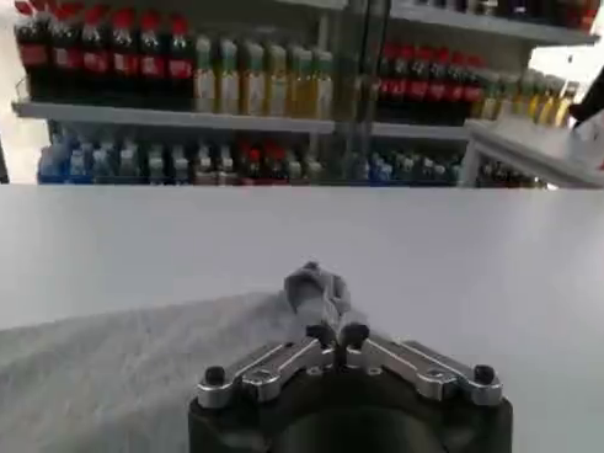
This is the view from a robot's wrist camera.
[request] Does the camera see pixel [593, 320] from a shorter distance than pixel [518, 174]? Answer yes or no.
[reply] Yes
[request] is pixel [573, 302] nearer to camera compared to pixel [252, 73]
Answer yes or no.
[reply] Yes
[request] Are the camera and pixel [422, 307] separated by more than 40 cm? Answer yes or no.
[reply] No
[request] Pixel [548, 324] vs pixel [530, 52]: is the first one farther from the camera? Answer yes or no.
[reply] No
